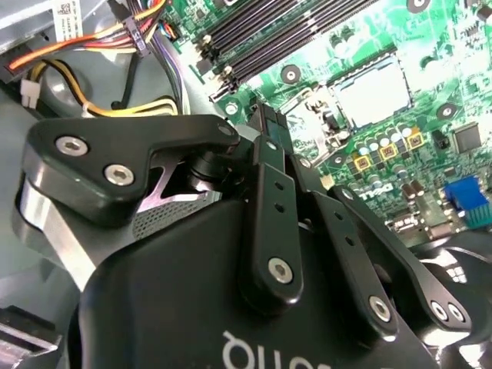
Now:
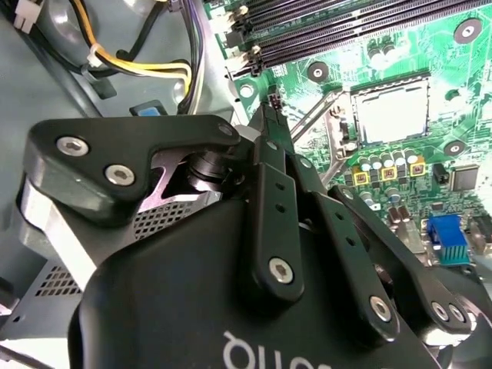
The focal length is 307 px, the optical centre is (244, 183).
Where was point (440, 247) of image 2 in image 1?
[464, 212]
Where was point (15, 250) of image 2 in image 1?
[57, 297]
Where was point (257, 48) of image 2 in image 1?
[228, 69]
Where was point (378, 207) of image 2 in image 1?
[390, 187]
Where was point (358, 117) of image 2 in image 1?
[341, 105]
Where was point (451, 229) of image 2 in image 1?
[470, 192]
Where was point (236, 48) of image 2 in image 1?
[210, 72]
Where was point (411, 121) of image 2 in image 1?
[394, 96]
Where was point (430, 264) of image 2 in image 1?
[457, 231]
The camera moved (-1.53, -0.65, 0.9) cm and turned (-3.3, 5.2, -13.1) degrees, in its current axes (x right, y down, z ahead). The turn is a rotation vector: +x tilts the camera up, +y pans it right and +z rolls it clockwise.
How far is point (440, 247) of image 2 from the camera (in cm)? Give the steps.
In image 1: (464, 212)
Lens distortion: small
Corrected for the turn = (464, 212) rotated by (3.3, -5.2, 13.1) degrees = (414, 236)
Shift in x = 414 - 440 = -26 px
Pixels from centre = 414 - 244 = 170 px
Depth = (focal length × move right - pixels from centre × move ahead) / shift = (307 × (-1.53) - 170 × 0.9) / (-26) = (-469.71 - 153) / (-26) = -622.71 / (-26) = 24.0 cm
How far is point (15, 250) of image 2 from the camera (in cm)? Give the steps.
In image 1: (57, 297)
Lens distortion: small
Corrected for the turn = (57, 297) rotated by (3.3, -5.2, 13.1) degrees = (-1, 234)
Shift in x = -1 - 15 = -16 px
Pixels from centre = -1 - 244 = -245 px
Depth = (focal length × move right - pixels from centre × move ahead) / shift = (307 × (-1.53) - (-245) × 0.9) / (-16) = (-469.71 - (-220.5)) / (-16) = -249.21 / (-16) = 15.6 cm
